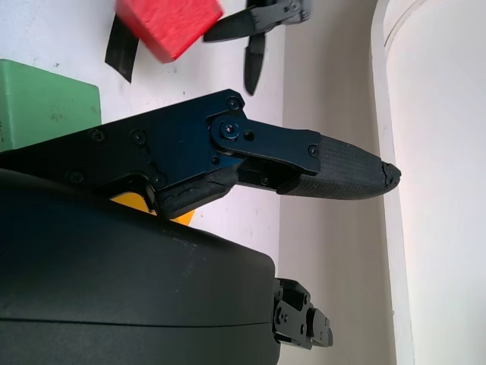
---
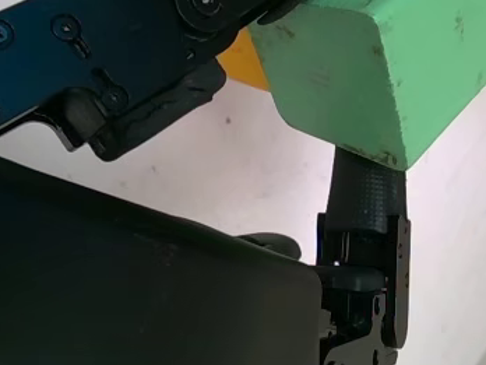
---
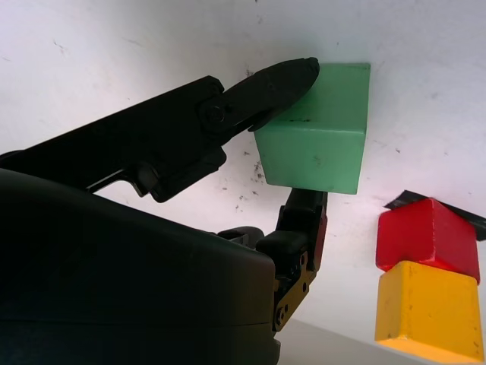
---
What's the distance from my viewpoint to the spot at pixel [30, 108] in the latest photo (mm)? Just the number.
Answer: 265
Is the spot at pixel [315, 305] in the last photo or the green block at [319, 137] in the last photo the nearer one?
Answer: green block at [319, 137] in the last photo
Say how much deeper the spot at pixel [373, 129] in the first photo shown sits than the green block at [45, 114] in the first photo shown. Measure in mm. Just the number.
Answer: 797
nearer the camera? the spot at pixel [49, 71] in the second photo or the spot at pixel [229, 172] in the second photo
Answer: spot at pixel [49, 71] in the second photo
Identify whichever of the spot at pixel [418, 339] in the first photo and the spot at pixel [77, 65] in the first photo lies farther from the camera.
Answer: spot at pixel [418, 339] in the first photo
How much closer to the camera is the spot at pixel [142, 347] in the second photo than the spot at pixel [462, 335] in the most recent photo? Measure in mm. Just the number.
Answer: 103
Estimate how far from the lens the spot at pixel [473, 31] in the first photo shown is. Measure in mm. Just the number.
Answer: 1021
